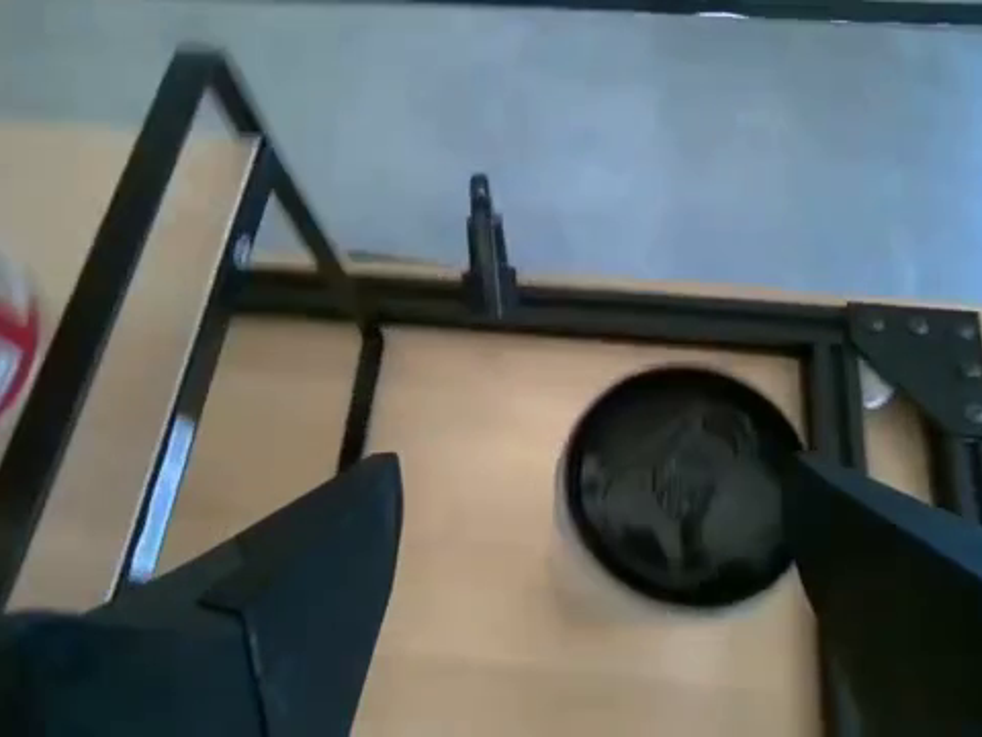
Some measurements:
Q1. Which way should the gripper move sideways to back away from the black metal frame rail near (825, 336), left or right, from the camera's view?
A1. Left.

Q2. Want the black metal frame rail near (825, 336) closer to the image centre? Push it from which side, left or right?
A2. Right.

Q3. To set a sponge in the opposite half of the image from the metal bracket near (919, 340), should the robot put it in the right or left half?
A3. Left.

